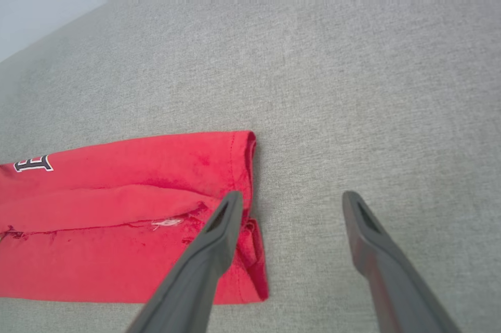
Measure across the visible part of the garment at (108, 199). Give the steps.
Physical size ≈ 14.1 cm
Endpoints: (106, 144), (112, 301)
Apparent size = √((112 - 106)² + (301 - 144)²) = 157 px
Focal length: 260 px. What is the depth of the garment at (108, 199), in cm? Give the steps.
Distance = focal length × physical size / apparent size = 260 × 14.1 / 157 = 23.4 cm
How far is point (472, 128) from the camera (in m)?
0.165
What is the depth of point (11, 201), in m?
0.258
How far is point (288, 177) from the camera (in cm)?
19.1
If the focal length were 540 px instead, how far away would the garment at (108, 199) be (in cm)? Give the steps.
Distance = focal length × physical size / apparent size = 540 × 14.1 / 157 = 48.5 cm
